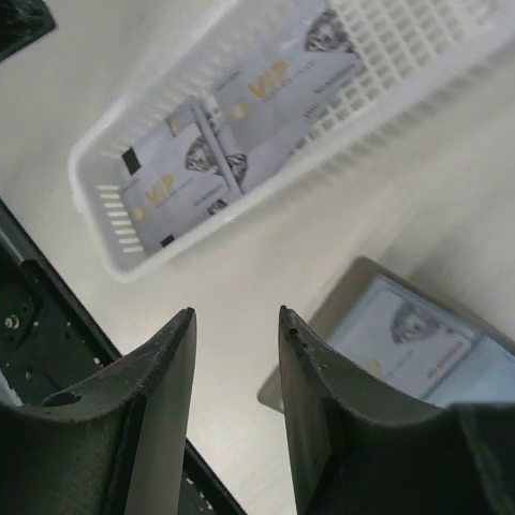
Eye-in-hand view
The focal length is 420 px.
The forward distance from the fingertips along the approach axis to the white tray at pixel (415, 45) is 0.142 m.
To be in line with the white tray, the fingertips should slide 0.091 m to the right.
